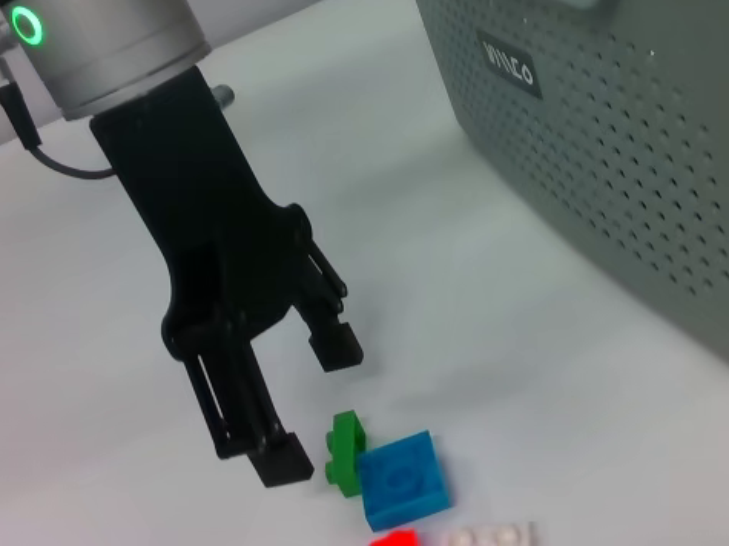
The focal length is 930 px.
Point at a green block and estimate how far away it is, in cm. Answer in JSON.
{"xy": [343, 451], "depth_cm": 37.6}
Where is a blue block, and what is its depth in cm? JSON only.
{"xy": [402, 482], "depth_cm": 36.0}
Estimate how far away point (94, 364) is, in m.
0.506
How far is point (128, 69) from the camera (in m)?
0.289
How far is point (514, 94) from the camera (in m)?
0.415
